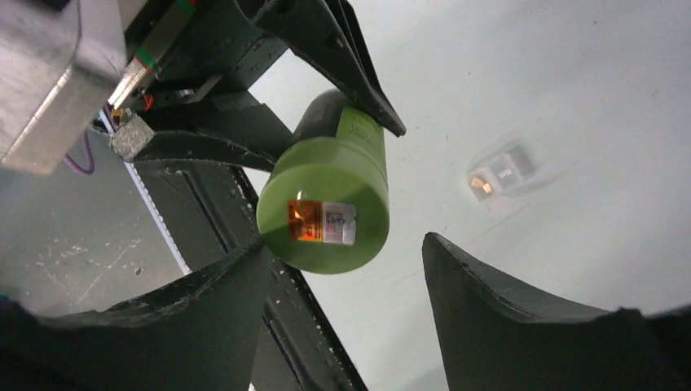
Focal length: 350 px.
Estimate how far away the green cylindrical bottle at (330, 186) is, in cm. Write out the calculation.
Real size ≈ 4.6 cm
Opposite edges: (280, 158), (389, 220)
Size in pixels = sqrt((389 - 280)^2 + (220 - 158)^2) = 125 px
Distance from the camera = focal length * real size / size in pixels = 350 * 4.6 / 125 = 12.9 cm
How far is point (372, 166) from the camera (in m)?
0.130
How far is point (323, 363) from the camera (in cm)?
44.4
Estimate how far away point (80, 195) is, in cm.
49.1
